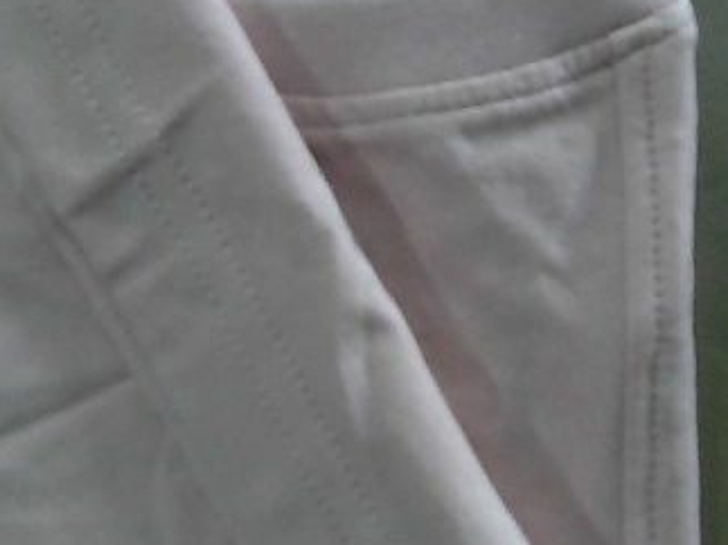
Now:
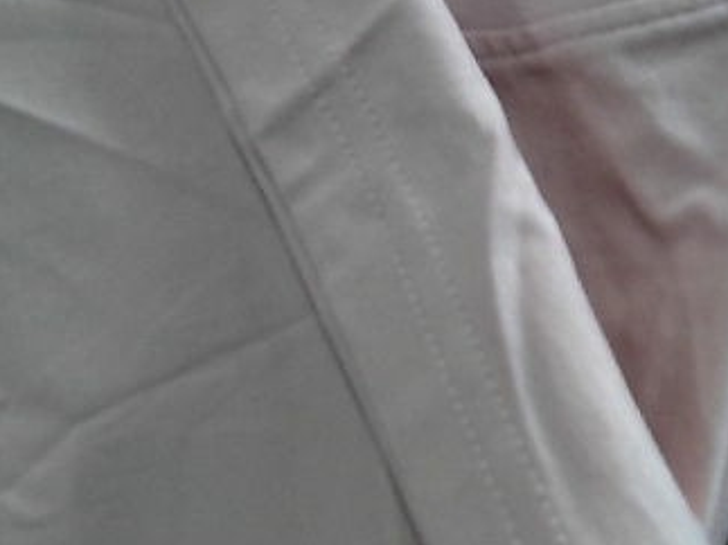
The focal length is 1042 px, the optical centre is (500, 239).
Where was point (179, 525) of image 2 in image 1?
out of view
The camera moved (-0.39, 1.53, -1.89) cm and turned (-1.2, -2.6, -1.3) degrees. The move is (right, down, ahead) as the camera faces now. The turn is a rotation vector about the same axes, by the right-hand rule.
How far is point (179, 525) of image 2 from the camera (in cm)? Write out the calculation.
Same point in image 1: out of view, so can't triangulate
Depth by eye ~ 17.9 cm
